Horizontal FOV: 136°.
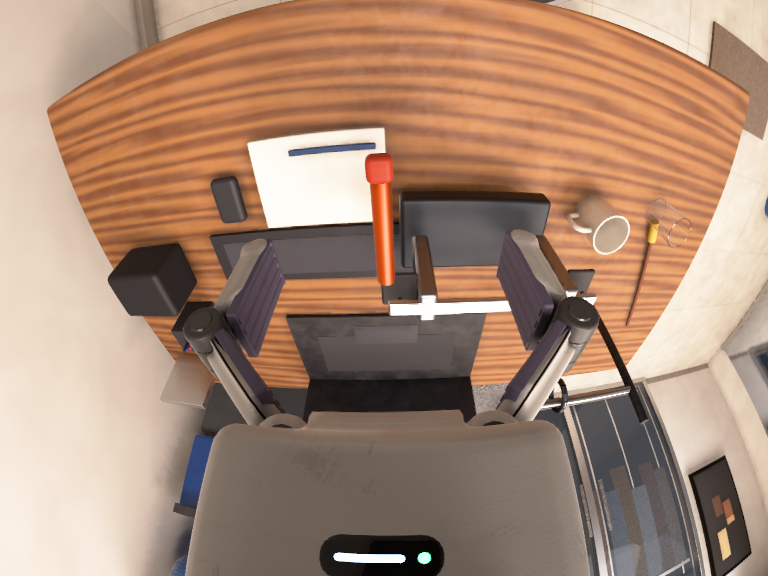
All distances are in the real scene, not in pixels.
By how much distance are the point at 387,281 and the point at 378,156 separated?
142 millimetres

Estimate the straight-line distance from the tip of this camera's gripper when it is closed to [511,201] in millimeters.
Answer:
427

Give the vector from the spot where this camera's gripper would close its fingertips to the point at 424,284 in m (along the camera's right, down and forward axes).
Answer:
(0.049, 0.009, 0.273)

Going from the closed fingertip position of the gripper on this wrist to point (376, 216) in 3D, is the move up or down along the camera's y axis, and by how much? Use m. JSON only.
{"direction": "up", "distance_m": 0.054}

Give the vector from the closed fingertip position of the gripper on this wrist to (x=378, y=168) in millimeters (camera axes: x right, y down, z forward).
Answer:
(-7, -87, 124)

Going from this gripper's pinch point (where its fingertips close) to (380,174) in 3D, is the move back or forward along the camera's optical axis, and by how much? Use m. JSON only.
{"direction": "forward", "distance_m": 0.128}

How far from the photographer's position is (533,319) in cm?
10.1

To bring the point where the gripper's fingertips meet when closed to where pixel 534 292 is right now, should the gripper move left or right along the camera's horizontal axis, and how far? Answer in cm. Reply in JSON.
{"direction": "right", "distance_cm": 4.8}

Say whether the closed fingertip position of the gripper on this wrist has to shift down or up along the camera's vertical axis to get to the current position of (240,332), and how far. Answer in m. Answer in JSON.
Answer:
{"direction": "down", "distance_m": 0.029}

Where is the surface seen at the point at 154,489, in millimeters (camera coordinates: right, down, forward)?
(-923, 810, 895)

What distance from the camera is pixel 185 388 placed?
0.859 metres

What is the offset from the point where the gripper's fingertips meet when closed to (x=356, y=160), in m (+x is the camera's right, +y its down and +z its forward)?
(-0.049, -0.202, 0.384)

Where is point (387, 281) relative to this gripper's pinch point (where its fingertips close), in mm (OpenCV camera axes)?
(2, 7, 219)

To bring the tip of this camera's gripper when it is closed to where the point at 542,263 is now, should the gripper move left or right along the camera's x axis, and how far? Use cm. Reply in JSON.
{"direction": "right", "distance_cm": 5.5}

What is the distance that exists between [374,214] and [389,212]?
0.57 inches

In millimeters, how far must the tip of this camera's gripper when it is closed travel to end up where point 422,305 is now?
276

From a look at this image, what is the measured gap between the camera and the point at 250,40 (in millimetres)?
384

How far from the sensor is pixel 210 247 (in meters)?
0.660

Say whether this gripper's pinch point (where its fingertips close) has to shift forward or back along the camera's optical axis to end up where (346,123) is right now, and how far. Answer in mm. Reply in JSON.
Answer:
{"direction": "forward", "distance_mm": 356}

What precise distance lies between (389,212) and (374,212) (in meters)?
0.014
